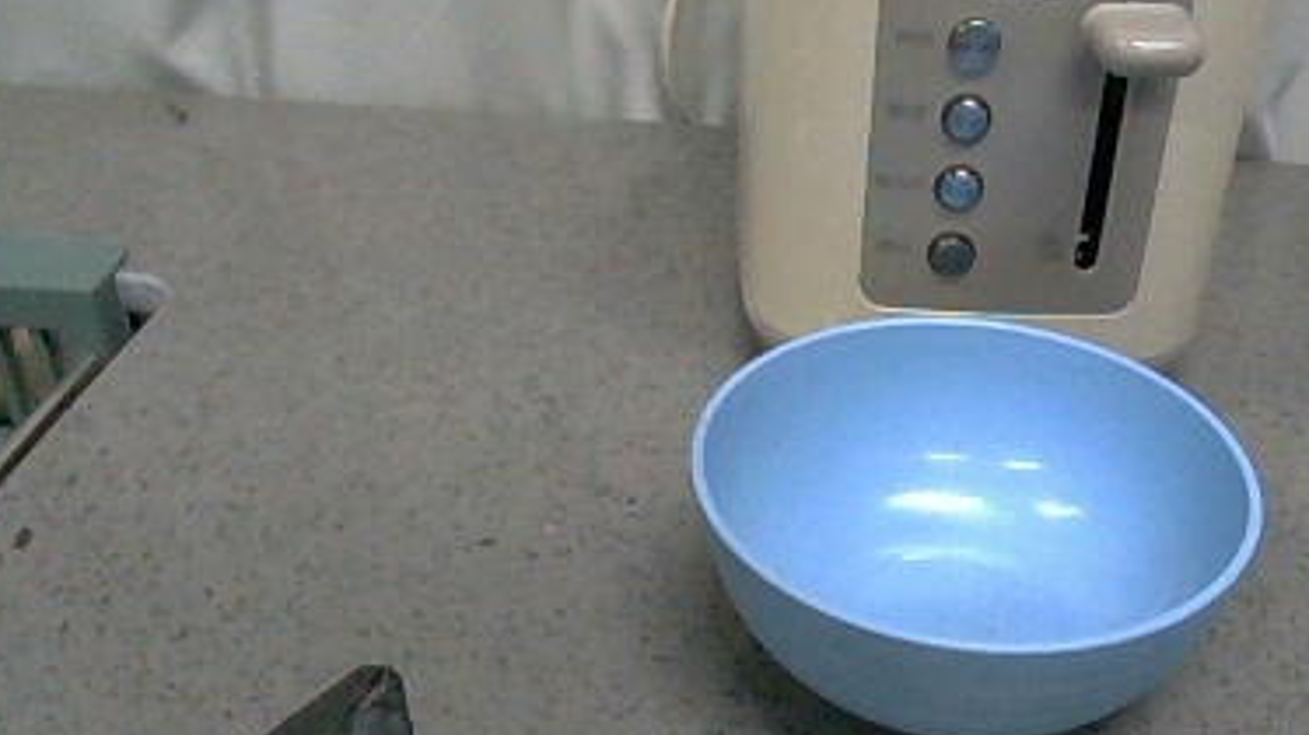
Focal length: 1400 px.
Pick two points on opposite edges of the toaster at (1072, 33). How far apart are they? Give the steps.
Real size ≈ 15.2 cm
Endpoints: (742, 18), (1256, 42)
Apparent size = √((1256 − 742)² + (42 − 18)²) = 515 px
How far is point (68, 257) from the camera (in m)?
0.528
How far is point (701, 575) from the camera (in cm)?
39.3
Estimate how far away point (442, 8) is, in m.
0.663
